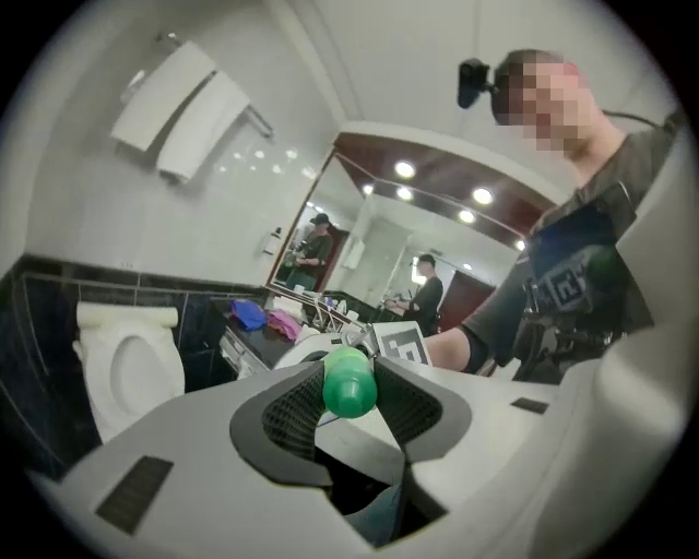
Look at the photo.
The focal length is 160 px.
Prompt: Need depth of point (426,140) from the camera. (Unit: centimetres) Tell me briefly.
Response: 73 cm.

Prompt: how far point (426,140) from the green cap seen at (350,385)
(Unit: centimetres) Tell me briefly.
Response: Roughly 115 cm.

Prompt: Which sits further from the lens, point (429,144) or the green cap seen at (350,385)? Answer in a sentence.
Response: That would be point (429,144).

